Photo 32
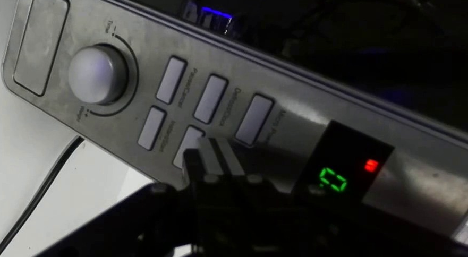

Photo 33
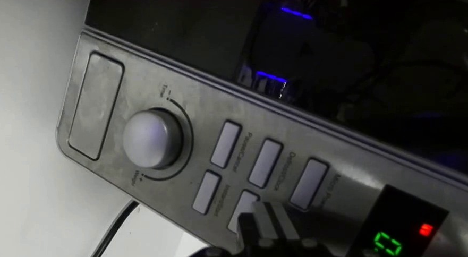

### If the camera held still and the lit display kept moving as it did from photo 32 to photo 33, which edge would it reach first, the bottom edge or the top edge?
the bottom edge

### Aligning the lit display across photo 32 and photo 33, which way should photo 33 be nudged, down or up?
up

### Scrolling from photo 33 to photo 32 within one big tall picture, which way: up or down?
down

